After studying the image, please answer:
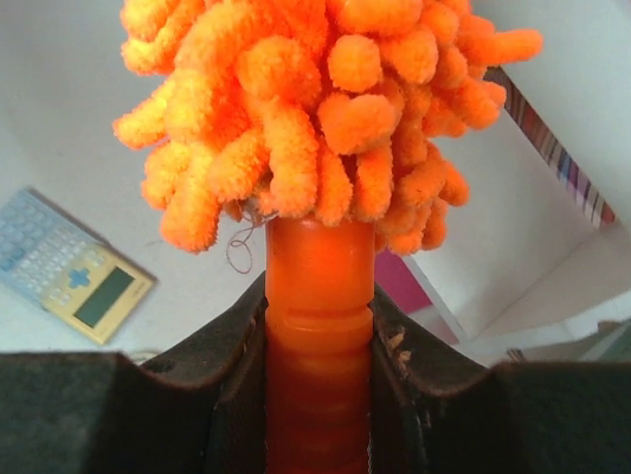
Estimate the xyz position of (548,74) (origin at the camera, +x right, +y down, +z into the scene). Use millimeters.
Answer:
(153, -107, 301)

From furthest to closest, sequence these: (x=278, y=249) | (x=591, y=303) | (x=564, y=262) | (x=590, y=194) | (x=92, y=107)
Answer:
(x=92, y=107) → (x=590, y=194) → (x=564, y=262) → (x=591, y=303) → (x=278, y=249)

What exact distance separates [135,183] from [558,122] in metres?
0.417

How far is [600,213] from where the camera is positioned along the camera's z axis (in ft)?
1.120

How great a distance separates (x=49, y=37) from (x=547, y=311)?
1.948 feet

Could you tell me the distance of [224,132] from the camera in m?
0.084

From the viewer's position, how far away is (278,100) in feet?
0.274

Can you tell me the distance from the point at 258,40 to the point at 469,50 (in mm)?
51

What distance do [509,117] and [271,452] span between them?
329 millimetres

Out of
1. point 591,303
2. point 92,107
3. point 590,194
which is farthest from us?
point 92,107

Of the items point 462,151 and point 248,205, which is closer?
point 248,205

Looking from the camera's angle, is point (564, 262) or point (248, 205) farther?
point (564, 262)

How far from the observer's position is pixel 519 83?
322mm

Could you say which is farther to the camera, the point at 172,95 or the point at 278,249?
the point at 278,249

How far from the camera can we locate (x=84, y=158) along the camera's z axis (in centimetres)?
51.1

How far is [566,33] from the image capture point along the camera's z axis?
0.915 ft

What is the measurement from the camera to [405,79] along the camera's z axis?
0.289 feet

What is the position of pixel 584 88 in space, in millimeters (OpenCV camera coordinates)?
(170, -94, 288)

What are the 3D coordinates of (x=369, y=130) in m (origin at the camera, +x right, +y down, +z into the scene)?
(0.010, -0.019, 0.082)

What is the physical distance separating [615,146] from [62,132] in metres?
0.521

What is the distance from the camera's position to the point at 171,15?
8.7 cm

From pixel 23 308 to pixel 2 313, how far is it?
1.6cm

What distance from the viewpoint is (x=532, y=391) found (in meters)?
0.033
